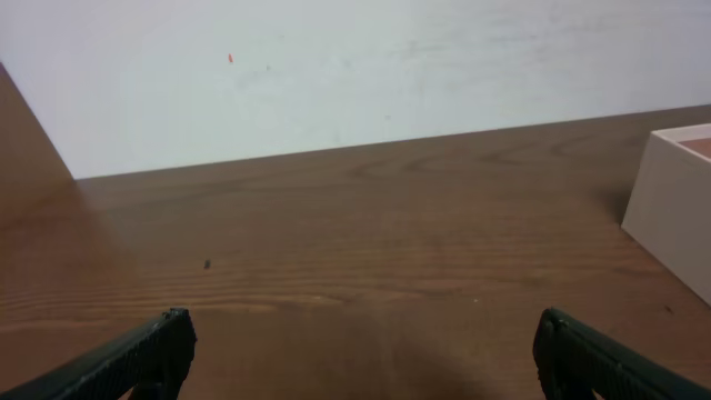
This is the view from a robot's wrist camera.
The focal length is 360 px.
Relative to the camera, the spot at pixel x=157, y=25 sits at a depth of 51 cm.
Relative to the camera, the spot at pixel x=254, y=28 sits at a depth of 51 cm.
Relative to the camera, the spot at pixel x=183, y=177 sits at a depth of 60 cm.
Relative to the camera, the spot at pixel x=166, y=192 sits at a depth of 56 cm.
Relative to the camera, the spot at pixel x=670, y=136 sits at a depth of 30 cm.
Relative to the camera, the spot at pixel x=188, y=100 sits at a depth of 57 cm.
